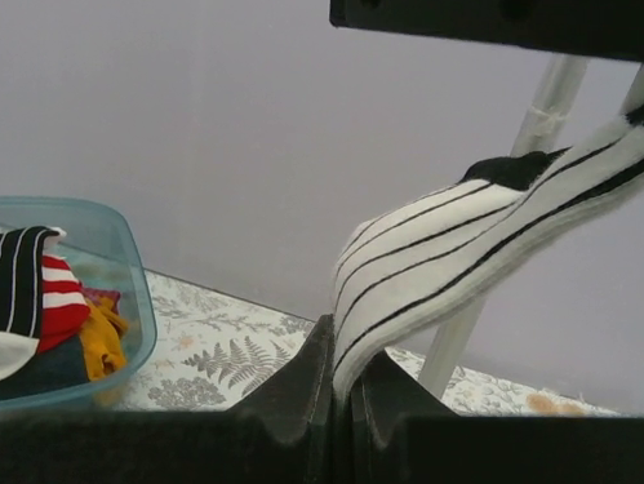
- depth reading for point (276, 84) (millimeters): 591
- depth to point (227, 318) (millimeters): 643
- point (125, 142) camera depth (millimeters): 672
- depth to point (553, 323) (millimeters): 608
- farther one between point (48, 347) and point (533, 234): point (48, 347)
